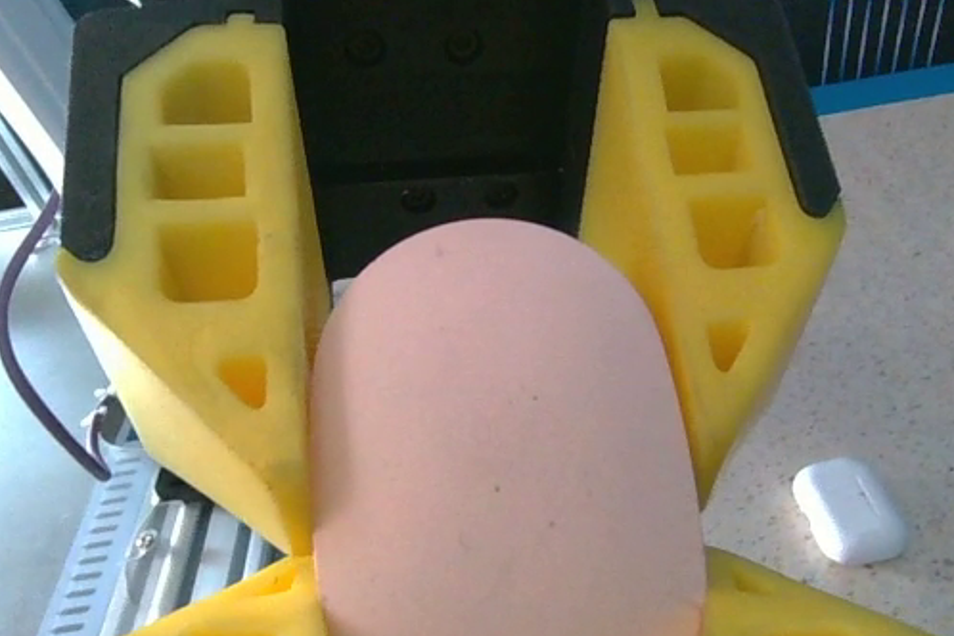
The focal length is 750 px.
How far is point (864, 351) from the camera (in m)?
0.49
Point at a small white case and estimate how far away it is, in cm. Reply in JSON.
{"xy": [853, 514], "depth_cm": 38.6}
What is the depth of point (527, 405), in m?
0.08
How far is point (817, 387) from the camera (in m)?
0.48
